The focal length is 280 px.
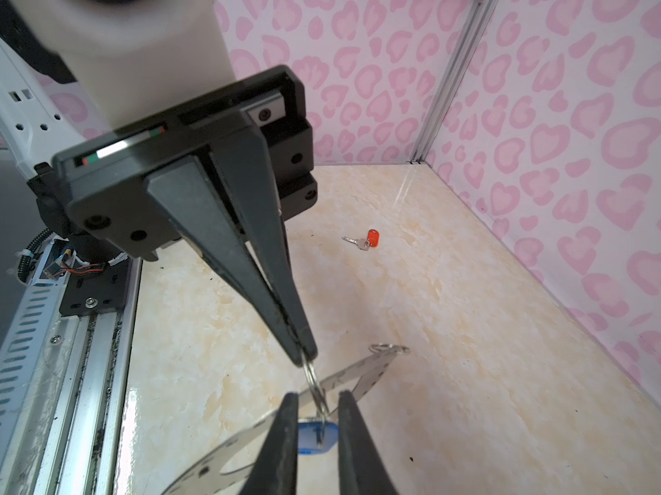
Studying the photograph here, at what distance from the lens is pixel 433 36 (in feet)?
2.218

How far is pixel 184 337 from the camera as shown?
0.355 metres

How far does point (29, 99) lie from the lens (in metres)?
0.270

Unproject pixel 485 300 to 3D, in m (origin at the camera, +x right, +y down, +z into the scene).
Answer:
(0.274, 0.089, 0.510)

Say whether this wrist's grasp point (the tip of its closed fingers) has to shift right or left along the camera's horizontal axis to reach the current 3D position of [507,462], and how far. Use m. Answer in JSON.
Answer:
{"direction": "right", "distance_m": 0.216}

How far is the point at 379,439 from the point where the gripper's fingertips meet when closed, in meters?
0.289

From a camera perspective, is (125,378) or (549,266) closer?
(125,378)

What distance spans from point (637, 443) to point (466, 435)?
250 mm

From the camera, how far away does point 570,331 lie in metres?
0.502

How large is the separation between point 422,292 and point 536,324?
0.203 m

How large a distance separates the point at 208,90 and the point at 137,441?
333 millimetres

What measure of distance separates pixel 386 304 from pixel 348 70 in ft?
1.731

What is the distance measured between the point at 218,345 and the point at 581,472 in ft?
1.546

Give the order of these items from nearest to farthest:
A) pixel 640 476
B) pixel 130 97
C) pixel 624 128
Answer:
pixel 130 97, pixel 640 476, pixel 624 128

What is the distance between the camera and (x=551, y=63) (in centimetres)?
55.5

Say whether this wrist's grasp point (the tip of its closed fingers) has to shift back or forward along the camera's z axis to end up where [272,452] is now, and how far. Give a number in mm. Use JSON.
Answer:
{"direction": "back", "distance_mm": 27}

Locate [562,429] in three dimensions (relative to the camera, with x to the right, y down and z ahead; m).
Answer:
(0.307, 0.227, 0.382)

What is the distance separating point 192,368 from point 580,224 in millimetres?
682

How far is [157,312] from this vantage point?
36.8cm

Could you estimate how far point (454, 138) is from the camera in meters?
0.770

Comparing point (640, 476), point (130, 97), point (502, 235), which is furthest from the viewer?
point (502, 235)

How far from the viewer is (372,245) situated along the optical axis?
21.40 inches

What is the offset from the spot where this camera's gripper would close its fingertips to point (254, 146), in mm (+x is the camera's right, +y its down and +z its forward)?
(-23, -86, 8)

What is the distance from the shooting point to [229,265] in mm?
94

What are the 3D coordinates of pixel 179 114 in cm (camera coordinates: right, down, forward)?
(-6.0, -4.9, 10.6)

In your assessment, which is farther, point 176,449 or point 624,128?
point 624,128
